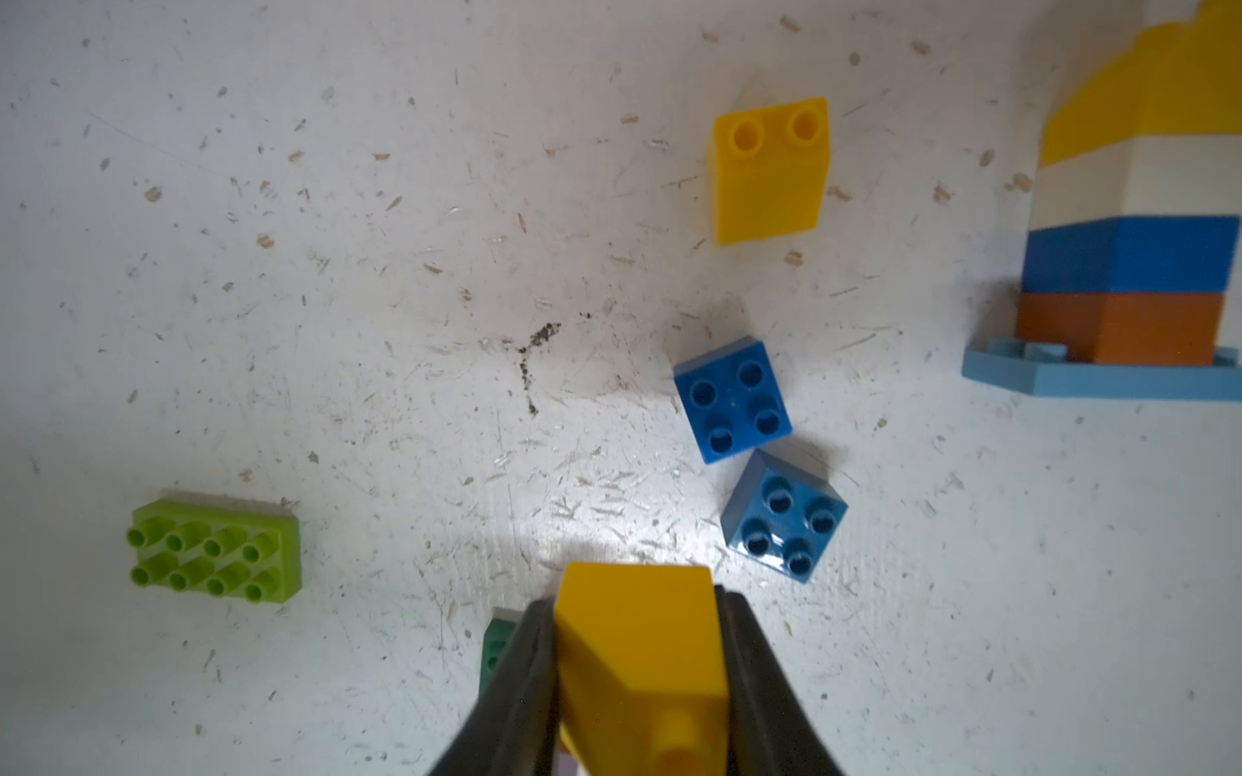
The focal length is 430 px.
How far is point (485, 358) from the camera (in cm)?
17.0
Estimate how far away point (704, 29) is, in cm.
15.0
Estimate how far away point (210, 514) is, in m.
0.179
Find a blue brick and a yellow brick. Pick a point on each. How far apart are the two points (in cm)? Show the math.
Blue brick: at (726, 381), depth ≈ 14.7 cm
Yellow brick: at (770, 154), depth ≈ 12.7 cm
Gap in the image plane ≈ 6.2 cm
Depth gap = 14.7 - 12.7 = 2.0 cm
Straight-line distance = sqrt(gap in the image plane^2 + depth gap^2) = sqrt(6.2^2 + 2.0^2) = 6.5 cm
